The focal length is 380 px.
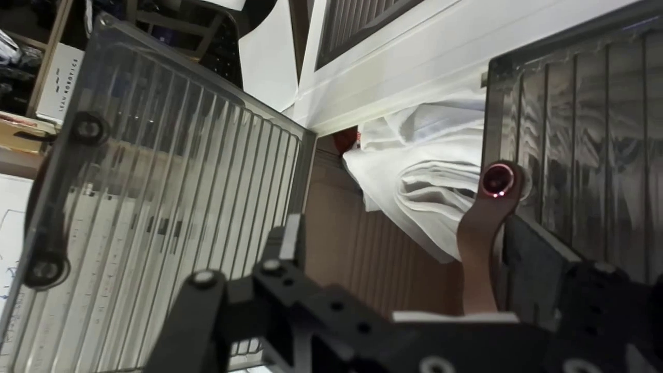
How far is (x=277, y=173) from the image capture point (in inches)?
13.13

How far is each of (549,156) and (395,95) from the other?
0.347 feet

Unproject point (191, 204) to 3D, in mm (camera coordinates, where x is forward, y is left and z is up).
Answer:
(262, 97, -12)

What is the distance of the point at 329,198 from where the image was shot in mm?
400

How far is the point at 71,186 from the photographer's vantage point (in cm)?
20.1

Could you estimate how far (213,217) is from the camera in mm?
278

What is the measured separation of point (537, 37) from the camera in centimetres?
16.8

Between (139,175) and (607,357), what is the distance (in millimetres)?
236

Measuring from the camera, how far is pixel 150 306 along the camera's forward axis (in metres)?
0.238

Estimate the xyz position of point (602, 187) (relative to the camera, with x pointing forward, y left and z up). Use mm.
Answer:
(147, -104, 0)

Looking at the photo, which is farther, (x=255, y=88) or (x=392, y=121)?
(x=255, y=88)

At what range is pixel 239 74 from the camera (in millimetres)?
1433

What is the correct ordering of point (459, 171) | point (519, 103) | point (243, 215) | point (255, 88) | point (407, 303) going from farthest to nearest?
point (255, 88), point (407, 303), point (243, 215), point (459, 171), point (519, 103)

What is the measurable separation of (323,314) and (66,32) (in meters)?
2.202

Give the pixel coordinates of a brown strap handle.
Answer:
[478,248]

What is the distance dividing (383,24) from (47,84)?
1.911 meters

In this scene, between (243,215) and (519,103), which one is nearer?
(519,103)

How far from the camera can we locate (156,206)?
24.1cm
